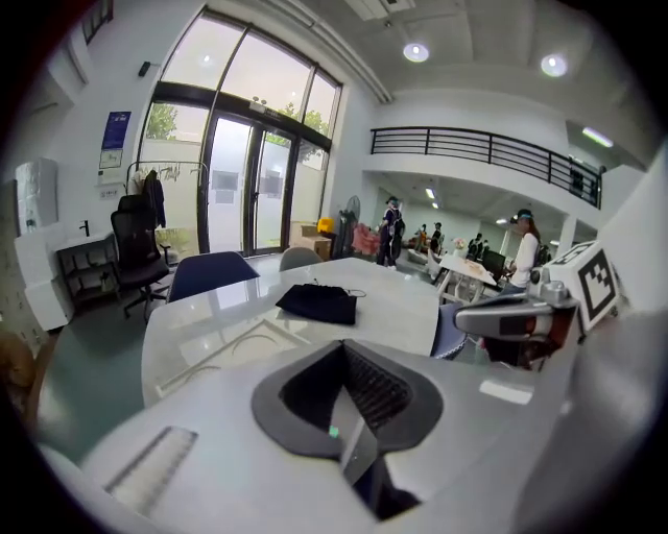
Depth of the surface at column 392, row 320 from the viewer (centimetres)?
roughly 49.1cm

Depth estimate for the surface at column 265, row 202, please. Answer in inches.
roughly 98.0in

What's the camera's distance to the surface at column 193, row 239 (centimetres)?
roughly 177.2cm

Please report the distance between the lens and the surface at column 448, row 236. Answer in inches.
roughly 172.0in

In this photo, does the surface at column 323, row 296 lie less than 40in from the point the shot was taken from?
yes

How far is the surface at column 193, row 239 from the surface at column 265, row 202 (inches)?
roughly 51.0in

